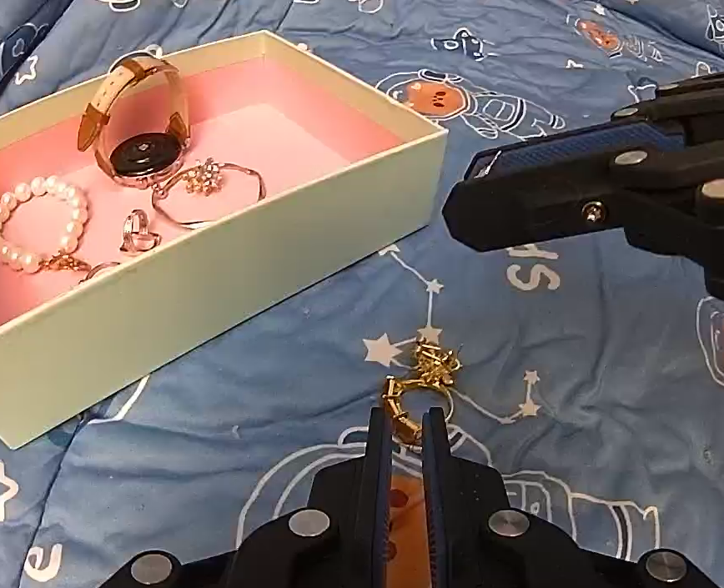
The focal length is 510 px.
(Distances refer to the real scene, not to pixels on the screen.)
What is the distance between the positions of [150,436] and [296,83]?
197 mm

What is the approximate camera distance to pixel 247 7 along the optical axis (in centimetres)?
33.0

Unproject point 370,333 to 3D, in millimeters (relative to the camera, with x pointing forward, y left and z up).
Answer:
(187, -3, -14)

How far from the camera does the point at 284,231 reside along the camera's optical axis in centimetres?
16.9

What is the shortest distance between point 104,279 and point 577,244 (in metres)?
0.199

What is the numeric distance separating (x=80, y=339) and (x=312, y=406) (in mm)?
77

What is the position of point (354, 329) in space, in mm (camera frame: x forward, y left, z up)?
(187, 3, -13)

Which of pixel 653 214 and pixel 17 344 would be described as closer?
pixel 653 214

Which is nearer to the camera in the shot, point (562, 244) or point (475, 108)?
point (562, 244)

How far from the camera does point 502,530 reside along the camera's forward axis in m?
0.074

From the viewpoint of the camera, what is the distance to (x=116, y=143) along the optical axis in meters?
0.249

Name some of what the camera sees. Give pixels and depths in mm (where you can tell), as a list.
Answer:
- pale green box (203, 284): 159 mm
- star charm (424, 376): 175 mm
- pearl bracelet (37, 223)
- bangle (208, 184)
- watch (141, 127): 254 mm

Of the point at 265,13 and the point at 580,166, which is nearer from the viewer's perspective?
the point at 580,166

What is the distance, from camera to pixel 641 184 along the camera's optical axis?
84mm

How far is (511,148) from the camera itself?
13.0 cm

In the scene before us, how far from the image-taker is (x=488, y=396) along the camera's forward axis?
6.75 inches

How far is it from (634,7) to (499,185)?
0.514 m

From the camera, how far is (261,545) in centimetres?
7.2
